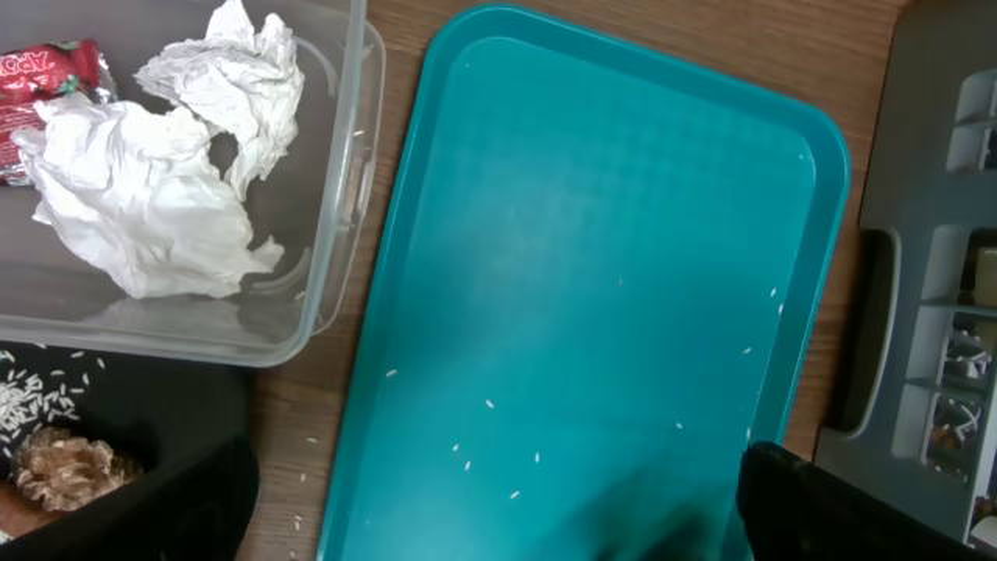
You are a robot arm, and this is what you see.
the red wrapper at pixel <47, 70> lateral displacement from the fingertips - 21.9 cm to the left
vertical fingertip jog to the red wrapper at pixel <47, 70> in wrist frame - 5.7 cm up
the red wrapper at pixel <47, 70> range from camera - 24.4 cm
